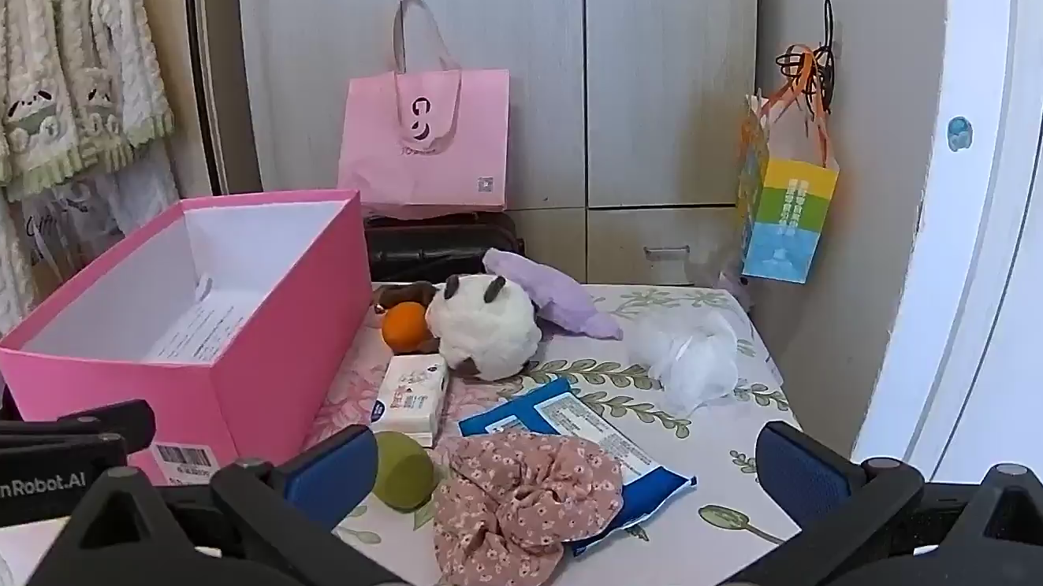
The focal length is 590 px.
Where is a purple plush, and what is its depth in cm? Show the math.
Pixel: (550, 291)
Opposite edges: (485, 255), (621, 338)
Size in pixels = sqrt((621 - 485)^2 + (338 - 255)^2) = 159 px
Actual size ≈ 13.2 cm
Depth = focal length * actual size / size in pixels = 590 * 13.2 / 159 = 49.0 cm
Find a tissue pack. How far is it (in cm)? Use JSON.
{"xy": [414, 392], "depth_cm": 38.8}
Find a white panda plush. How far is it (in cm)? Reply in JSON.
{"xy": [487, 331], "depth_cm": 40.8}
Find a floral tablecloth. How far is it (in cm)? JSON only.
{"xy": [724, 521], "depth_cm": 31.0}
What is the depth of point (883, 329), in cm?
64.1
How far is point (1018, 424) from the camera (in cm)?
64.5
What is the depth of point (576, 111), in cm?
112.6
